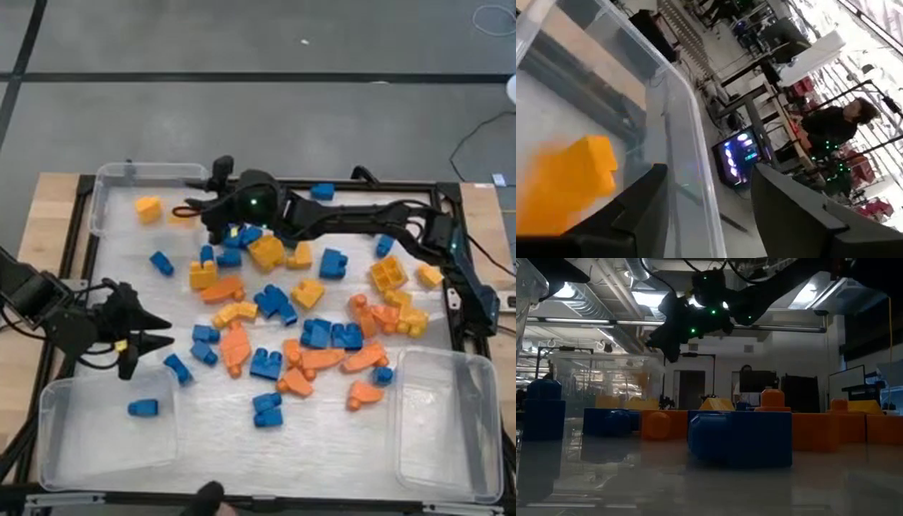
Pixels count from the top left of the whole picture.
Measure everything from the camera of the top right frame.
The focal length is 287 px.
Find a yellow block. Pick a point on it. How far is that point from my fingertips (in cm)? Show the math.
Where the fingertips would meet: at (705, 179), depth ~ 10.9 cm
Yellow block: at (566, 183), depth ~ 28.5 cm
Ahead = object depth - fingertip depth = 28.5 - 10.9 = 17.6 cm
Right of the fingertips ~ -12.2 cm
Down from the fingertips ~ 3.4 cm
Distance = sqrt(ahead**2 + right**2 + down**2) = sqrt(17.6**2 + (-12.2)**2 + 3.4**2) = 21.7 cm
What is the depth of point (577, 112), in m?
0.387
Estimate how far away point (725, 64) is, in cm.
438.3
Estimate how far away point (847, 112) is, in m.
2.945
